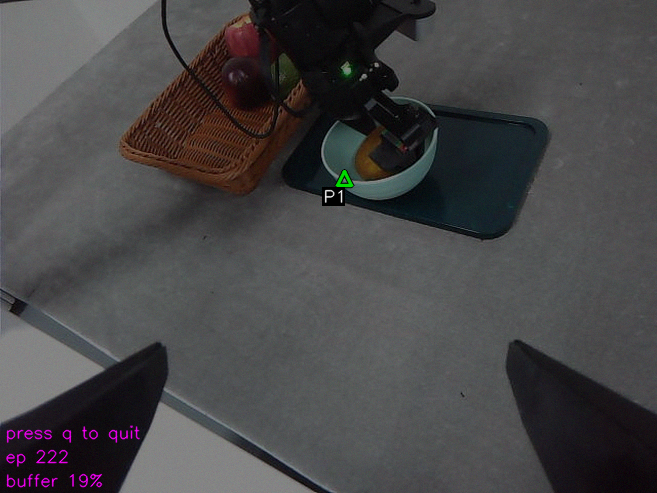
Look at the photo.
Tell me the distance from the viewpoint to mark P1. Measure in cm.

~47.9 centimetres

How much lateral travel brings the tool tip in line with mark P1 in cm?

right by 0.8 centimetres

